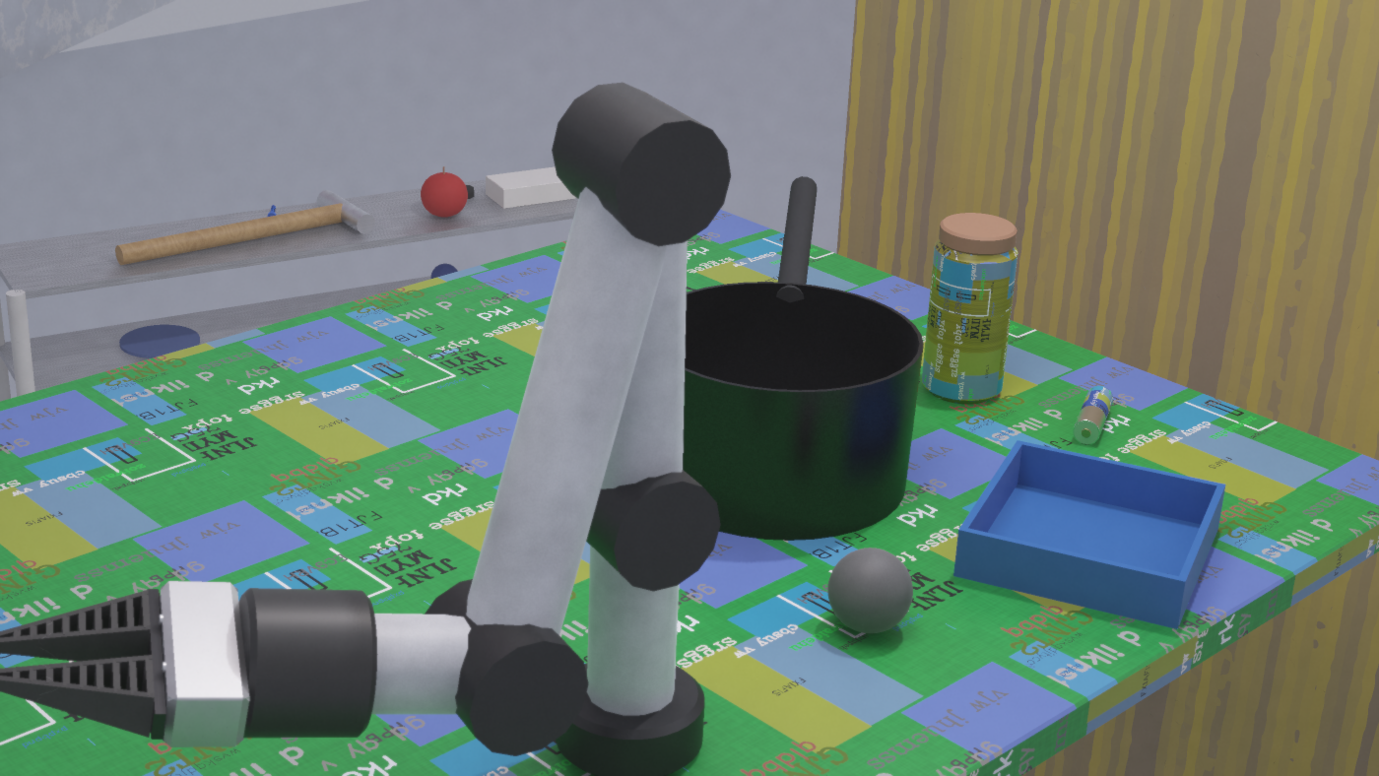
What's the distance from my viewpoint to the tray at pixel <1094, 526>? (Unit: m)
1.44m
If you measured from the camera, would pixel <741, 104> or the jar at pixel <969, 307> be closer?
the jar at pixel <969, 307>
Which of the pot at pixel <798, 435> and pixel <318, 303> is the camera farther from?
pixel <318, 303>
